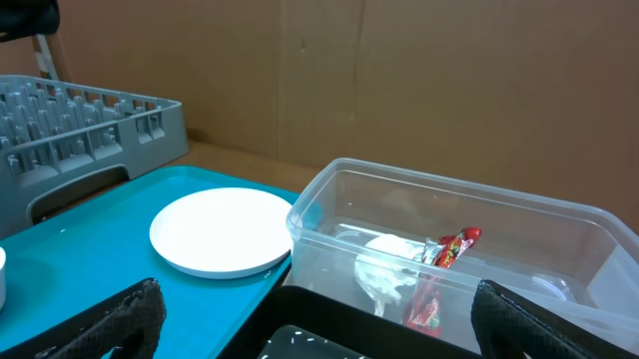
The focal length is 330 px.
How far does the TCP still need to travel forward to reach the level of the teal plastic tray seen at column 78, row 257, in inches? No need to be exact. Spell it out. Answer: Nine inches
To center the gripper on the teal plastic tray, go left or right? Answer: Left
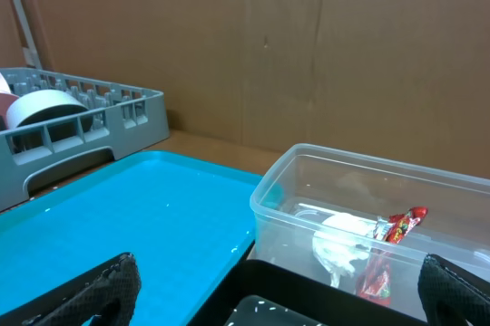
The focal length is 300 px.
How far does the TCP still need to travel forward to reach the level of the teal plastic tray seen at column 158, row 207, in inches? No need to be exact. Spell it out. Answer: Twelve inches
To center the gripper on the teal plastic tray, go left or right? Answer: Left
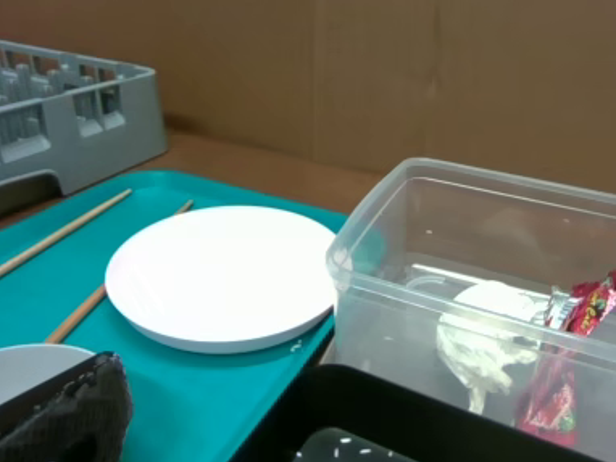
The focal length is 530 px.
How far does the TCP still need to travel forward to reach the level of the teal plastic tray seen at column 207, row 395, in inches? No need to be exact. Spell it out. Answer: Six inches
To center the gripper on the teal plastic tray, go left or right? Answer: Left
